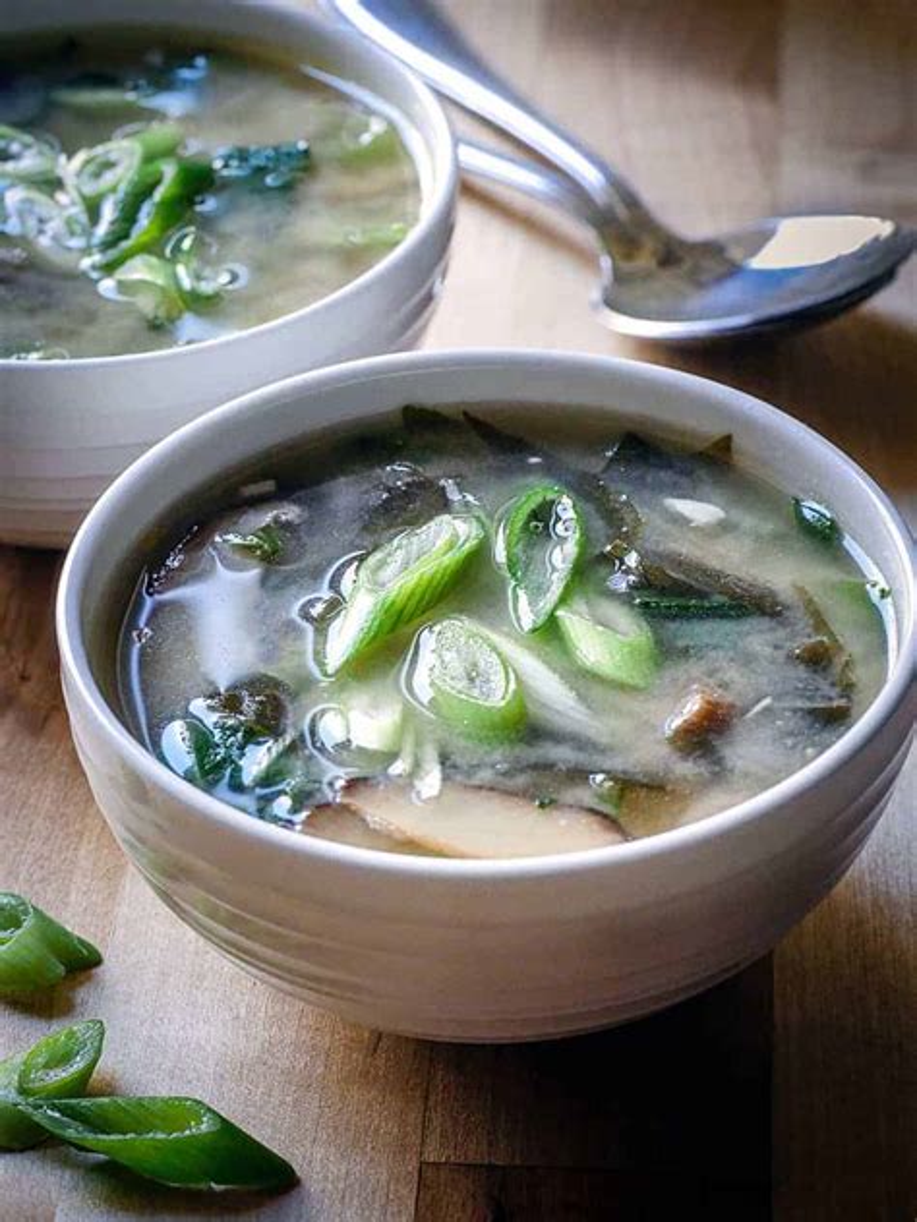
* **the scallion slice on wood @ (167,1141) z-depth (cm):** 45
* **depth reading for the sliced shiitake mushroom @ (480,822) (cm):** 45
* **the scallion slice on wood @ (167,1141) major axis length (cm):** 4
